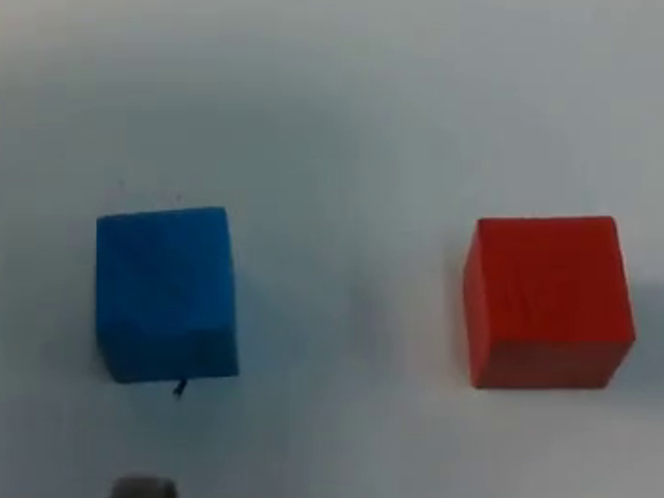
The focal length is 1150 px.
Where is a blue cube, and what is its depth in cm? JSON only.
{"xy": [165, 294], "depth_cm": 40.4}
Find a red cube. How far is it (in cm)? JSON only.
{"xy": [549, 300], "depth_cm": 39.1}
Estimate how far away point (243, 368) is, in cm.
44.1
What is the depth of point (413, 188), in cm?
47.2
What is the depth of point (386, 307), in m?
0.448
